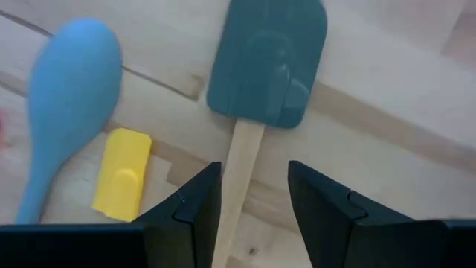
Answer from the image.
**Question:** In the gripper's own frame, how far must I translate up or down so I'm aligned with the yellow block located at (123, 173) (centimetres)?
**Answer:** The gripper should go 2.3 cm down.

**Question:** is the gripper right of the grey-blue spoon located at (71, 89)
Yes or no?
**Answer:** yes

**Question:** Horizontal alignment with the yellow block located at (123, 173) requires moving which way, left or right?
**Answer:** Left, no doubt.

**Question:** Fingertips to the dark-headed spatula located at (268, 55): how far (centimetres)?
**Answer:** I estimate 7.3 cm.

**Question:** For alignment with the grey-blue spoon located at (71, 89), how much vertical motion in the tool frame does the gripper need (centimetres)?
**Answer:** Should be 2.8 cm up.

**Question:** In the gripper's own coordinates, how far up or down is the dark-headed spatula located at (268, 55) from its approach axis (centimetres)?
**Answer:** Go 4.8 cm up.

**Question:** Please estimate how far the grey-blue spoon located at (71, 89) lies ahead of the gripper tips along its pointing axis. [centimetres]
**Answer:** Looks like 5.6 cm.

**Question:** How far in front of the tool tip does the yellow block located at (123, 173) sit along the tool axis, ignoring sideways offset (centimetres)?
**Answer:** 4.1 cm.

